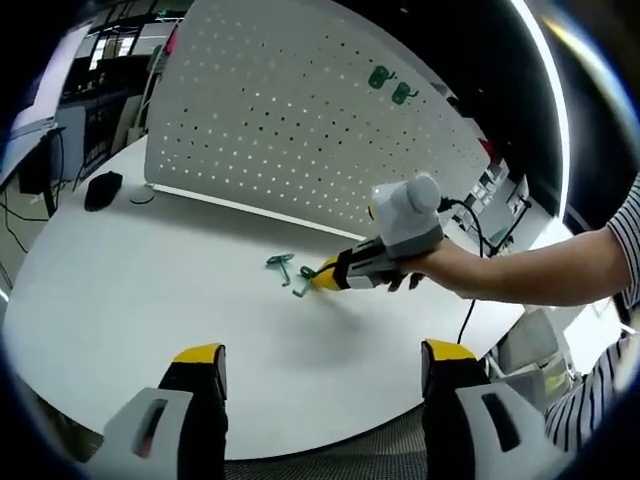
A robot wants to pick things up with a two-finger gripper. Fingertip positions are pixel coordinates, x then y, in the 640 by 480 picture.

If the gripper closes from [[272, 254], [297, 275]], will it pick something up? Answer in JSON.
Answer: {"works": true}

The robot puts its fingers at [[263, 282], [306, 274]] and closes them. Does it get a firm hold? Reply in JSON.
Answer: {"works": false, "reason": "blocked"}

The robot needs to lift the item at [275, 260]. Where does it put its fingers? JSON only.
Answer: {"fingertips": [[259, 264], [297, 261]]}

